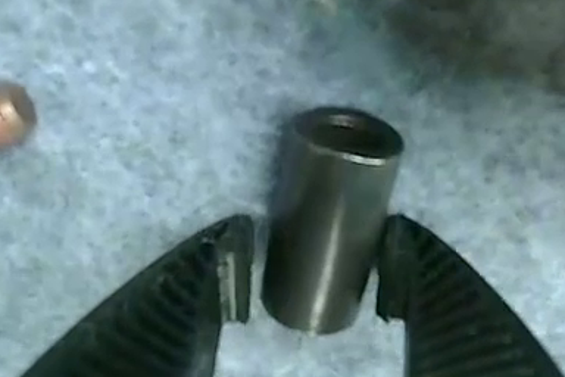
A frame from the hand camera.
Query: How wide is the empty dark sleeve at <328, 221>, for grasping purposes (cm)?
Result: Something like 1.9 centimeters.
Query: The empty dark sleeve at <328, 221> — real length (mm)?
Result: My estimate is 38 millimeters.
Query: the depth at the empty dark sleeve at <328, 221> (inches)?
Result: 4.0 inches from the camera.
